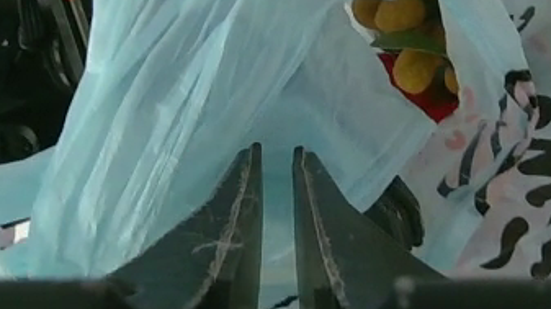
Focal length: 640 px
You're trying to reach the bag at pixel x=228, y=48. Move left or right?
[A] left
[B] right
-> A
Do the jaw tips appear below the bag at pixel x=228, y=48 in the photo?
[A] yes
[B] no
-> A
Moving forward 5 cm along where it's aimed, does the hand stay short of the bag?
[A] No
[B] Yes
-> A
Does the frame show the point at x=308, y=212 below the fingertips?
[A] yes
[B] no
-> A
